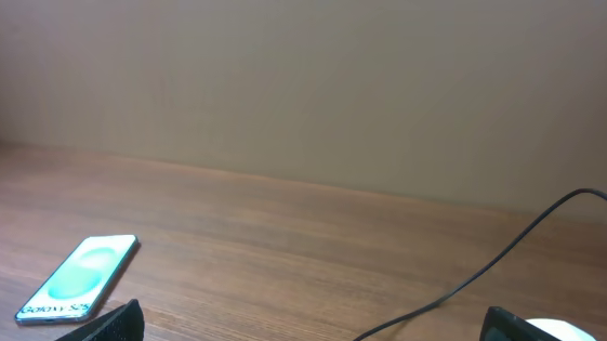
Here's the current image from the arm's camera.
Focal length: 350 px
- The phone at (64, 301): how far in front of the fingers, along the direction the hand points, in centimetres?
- The phone at (64, 301) is 19.9 cm ahead.
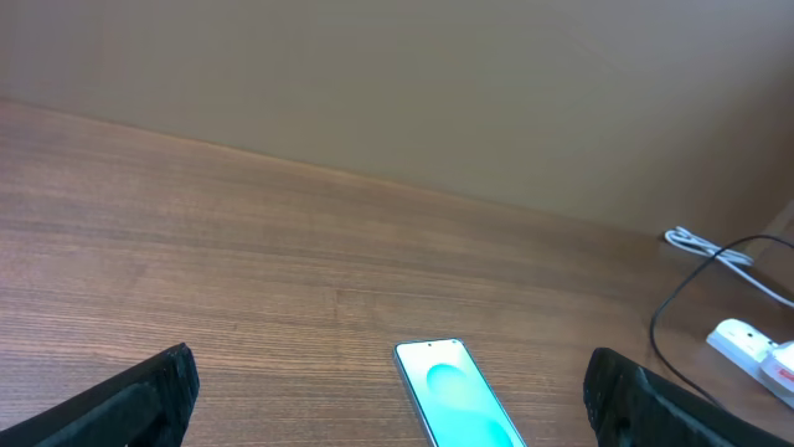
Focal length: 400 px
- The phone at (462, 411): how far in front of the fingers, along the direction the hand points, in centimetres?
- The phone at (462, 411) is 13.8 cm ahead.
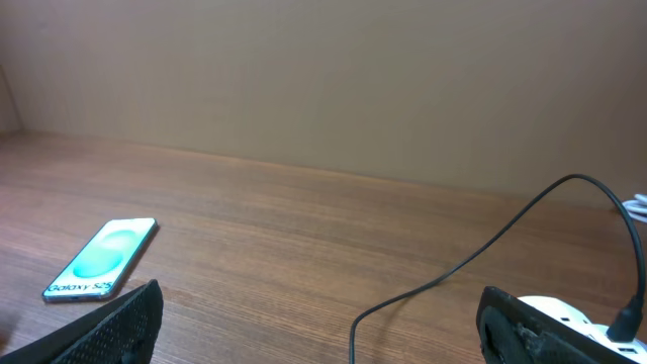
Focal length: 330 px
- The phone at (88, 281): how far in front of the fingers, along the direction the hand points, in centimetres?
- The phone at (88, 281) is 19.7 cm ahead.
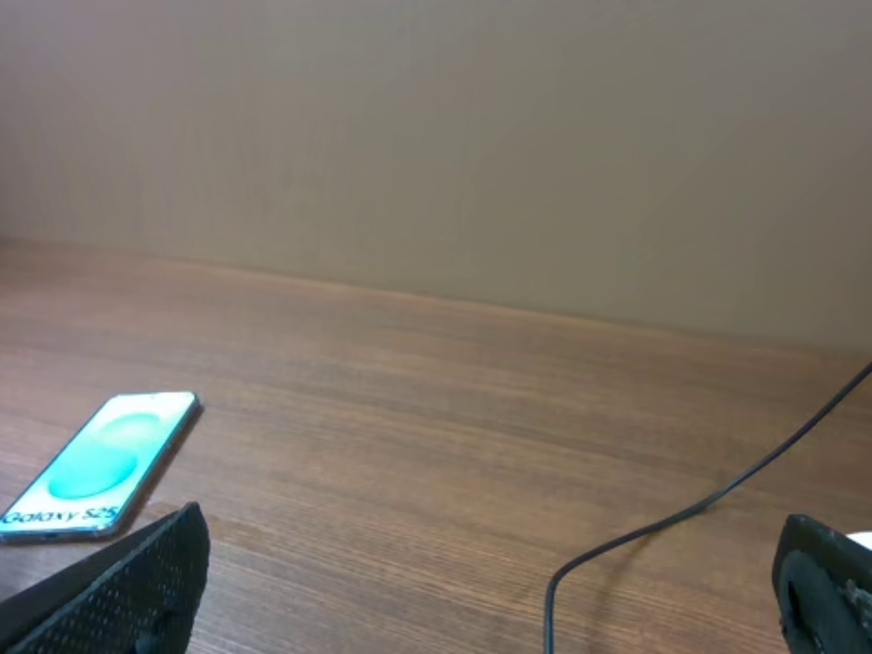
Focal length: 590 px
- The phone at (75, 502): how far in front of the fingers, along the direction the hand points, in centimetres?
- The phone at (75, 502) is 20.1 cm ahead.
